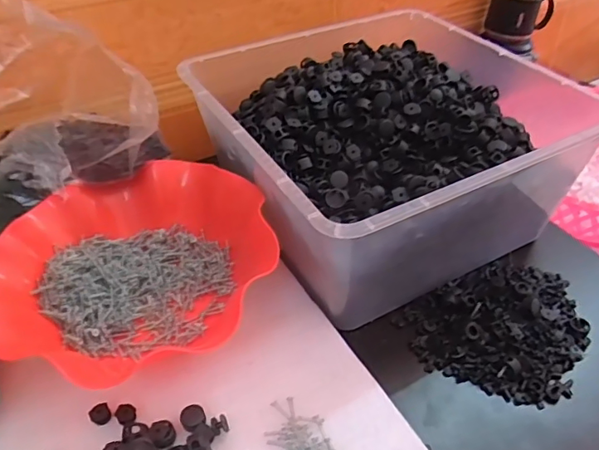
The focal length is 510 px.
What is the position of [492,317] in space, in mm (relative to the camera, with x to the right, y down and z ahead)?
(161, 77, 417)

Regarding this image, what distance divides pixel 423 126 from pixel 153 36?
0.945 feet

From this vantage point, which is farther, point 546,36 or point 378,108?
point 546,36

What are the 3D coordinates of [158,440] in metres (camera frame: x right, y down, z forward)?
(-0.095, 0.145, 0.344)

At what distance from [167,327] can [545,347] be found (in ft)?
1.011

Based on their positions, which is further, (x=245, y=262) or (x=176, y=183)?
(x=176, y=183)

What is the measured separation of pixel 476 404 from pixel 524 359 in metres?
0.055

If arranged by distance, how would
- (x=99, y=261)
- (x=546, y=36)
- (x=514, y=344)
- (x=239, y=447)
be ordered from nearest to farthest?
(x=239, y=447) → (x=514, y=344) → (x=99, y=261) → (x=546, y=36)

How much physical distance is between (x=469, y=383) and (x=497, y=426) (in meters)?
0.039

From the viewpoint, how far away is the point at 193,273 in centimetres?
45.8

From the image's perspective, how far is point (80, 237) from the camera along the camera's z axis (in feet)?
1.548

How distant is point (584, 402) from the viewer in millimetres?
372

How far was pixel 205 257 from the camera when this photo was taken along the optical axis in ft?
1.537

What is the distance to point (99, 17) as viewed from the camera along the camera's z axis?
0.514 m

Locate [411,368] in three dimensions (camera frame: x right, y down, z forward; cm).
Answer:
(9.1, 11.6, 40.6)

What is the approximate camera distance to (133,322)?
16.67 inches

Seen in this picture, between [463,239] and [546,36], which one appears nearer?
[463,239]

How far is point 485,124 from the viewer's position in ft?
1.497

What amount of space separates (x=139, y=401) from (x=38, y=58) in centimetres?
34.0

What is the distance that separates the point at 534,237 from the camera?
0.491 metres

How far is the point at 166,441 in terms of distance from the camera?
34.7cm

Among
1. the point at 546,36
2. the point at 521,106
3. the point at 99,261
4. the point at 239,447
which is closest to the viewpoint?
the point at 239,447

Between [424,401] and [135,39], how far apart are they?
1.451 feet
